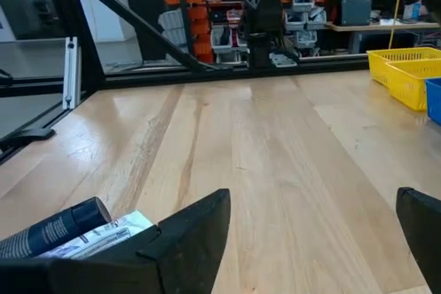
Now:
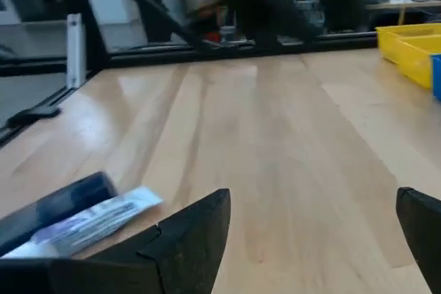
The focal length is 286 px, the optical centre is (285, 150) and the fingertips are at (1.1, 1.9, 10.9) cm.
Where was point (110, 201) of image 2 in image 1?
[104, 227]
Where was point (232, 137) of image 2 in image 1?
[226, 159]
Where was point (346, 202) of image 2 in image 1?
[338, 226]
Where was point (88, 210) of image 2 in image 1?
[81, 238]
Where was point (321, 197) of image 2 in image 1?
[313, 221]
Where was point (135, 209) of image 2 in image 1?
[128, 235]
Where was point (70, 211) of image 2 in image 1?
[63, 239]
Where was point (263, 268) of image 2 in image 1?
out of view
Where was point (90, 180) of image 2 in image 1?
[83, 206]
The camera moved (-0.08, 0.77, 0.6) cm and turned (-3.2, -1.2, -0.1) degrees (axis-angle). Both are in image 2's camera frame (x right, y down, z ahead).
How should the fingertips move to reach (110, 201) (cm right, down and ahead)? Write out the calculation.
Match in image 1: (104, 227)
Lens distortion: small
With the camera's turn undone = (104, 227) rotated by (3.2, 1.2, 0.1) degrees = (114, 209)
Disparity in y = 209 - 201 = 8 px, too small to triangulate
Depth ≈ 22.5 cm
Right of the camera = (x - centre x) · depth / focal length = (110 - 285) · 22.5 / 286 = -13.8 cm
Down from the camera = (y - centre y) · depth / focal length = (201 - 150) · 22.5 / 286 = 4.0 cm
From the fingertips = (right, down, depth) - fingertips = (-13.8, 4.0, 22.5) - (1.1, 1.9, 10.9) = (-14.9, 2.1, 11.6) cm
Is that point where the fingertips would close? no
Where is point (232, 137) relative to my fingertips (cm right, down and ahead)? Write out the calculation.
Match in image 1: (226, 159)
Lens distortion: small
With the camera's turn undone = (226, 159) rotated by (3.2, 1.2, 0.1) degrees = (232, 143)
Disparity in y = 143 - 137 = 6 px, too small to triangulate
Depth ≈ 34.5 cm
Right of the camera = (x - centre x) · depth / focal length = (232 - 285) · 34.5 / 286 = -6.4 cm
Down from the camera = (y - centre y) · depth / focal length = (137 - 150) · 34.5 / 286 = -1.6 cm
From the fingertips = (right, down, depth) - fingertips = (-6.4, -1.6, 34.5) - (1.1, 1.9, 10.9) = (-7.5, -3.5, 23.6) cm
Is that point where the fingertips would close? no
